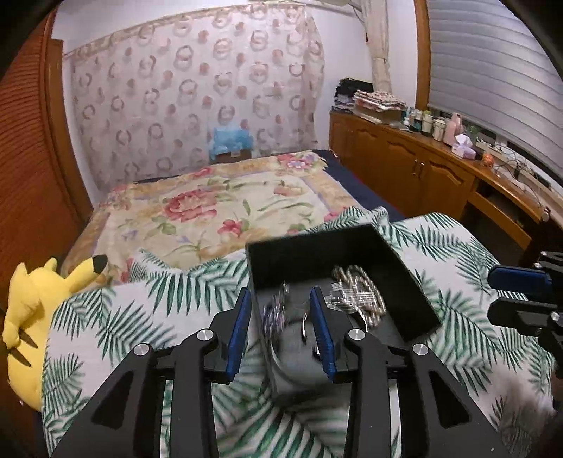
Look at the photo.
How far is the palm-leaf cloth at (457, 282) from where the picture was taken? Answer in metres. 0.208 m.
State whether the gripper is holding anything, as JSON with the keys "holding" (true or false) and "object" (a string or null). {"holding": false, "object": null}
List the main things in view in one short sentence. A black open box with small items inside sits on a leaf-print cloth, with a yellow plush toy, a floral-covered bed, a curtain and a wooden cabinet around it.
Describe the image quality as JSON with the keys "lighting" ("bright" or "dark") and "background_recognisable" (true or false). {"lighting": "bright", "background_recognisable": true}
